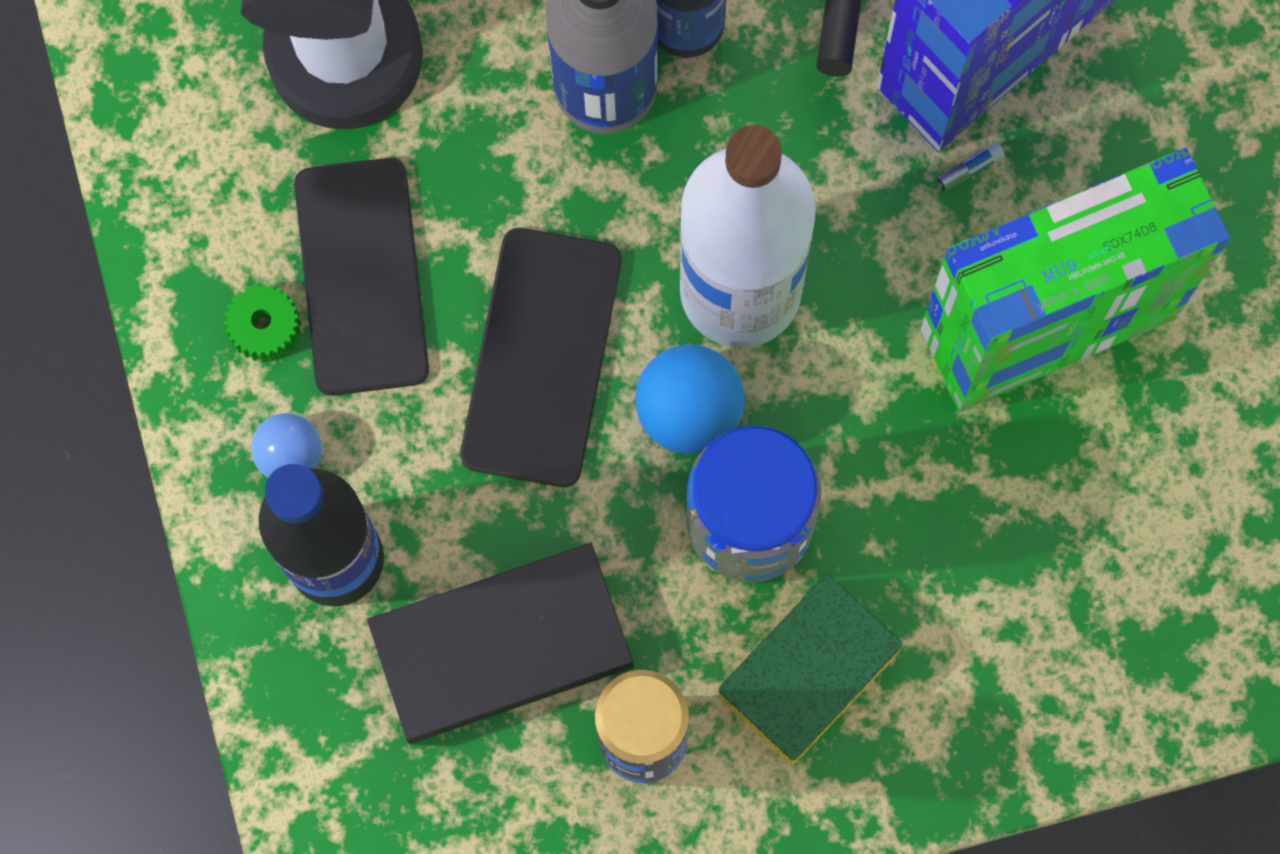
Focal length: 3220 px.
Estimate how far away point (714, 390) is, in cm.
192.6
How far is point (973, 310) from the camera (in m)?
1.804
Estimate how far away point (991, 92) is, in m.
1.982
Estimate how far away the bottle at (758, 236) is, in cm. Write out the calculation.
Physical size ≈ 7.3 cm
Edge pixels: (681, 229), (810, 242)
Size in the image = √((810 - 681)² + (242 - 229)²) = 130 px
Distance from the camera = focal length × physical size / size in the image = 3220 × 7.3 / 130 = 180.8 cm
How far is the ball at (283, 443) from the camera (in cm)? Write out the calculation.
Physical size ≈ 4.2 cm
Edge pixels: (251, 450), (319, 436)
Size in the image = √((319 - 251)² + (450 - 436)²) = 69 px
Distance from the camera = focal length × physical size / size in the image = 3220 × 4.2 / 69 = 196.0 cm
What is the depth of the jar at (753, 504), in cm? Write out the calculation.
Physical size ≈ 7.6 cm
Edge pixels: (687, 504), (819, 504)
Size in the image = 819 - 687 = 132 px
Distance from the camera = focal length × physical size / size in the image = 3220 × 7.6 / 132 = 185.4 cm
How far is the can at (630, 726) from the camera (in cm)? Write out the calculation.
Physical size ≈ 5.1 cm
Edge pixels: (596, 726), (687, 726)
Size in the image = 687 - 596 = 91 px
Distance from the camera = focal length × physical size / size in the image = 3220 × 5.1 / 91 = 180.5 cm
